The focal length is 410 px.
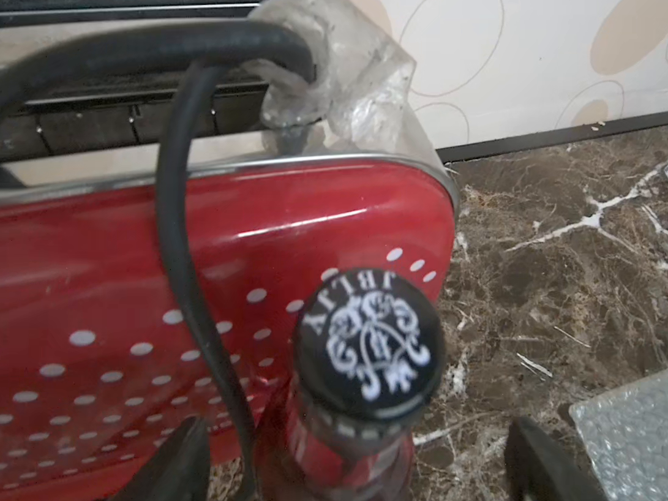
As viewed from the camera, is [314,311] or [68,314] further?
[68,314]

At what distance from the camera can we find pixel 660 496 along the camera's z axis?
0.854ft

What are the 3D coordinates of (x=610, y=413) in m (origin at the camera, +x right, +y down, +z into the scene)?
(0.191, 0.104, 0.284)

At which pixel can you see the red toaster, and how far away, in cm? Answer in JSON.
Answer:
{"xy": [59, 322], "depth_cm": 11.6}

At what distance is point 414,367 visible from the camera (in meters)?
0.070

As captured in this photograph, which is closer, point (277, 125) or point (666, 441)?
point (277, 125)

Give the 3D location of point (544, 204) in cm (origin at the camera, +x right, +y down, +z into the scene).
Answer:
(20.3, -4.2, 38.2)

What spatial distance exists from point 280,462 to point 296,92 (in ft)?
0.328

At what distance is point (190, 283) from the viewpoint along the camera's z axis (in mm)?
110

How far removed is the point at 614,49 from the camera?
1.341 ft

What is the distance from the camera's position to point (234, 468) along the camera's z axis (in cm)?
25.4

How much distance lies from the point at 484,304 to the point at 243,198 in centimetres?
25.5

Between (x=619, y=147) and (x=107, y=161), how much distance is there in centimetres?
50.5

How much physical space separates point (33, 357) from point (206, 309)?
0.050 m

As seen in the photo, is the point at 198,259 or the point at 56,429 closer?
the point at 198,259

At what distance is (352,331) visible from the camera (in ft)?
0.235

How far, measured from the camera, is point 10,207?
106 millimetres

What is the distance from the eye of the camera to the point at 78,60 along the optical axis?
72 millimetres
